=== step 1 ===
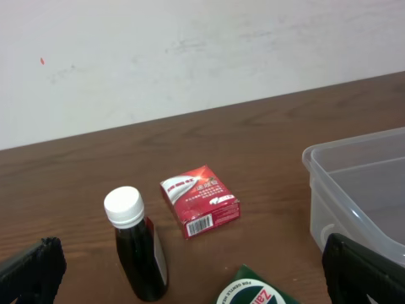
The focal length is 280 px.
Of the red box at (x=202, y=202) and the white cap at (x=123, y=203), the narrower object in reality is the white cap.
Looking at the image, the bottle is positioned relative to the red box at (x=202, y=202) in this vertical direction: down.
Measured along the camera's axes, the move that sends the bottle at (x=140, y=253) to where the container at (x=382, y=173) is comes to 240 mm right, 64 mm up and 48 mm forward.
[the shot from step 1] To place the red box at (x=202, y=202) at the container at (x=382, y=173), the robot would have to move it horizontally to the right in the image.
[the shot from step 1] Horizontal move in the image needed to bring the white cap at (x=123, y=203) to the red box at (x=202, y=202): right.
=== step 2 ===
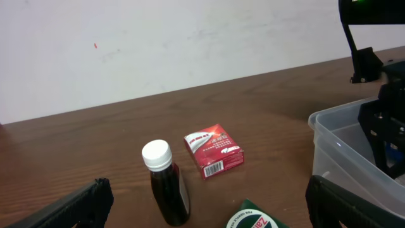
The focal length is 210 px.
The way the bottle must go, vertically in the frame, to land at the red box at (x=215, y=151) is up.
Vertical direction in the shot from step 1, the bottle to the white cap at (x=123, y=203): up.
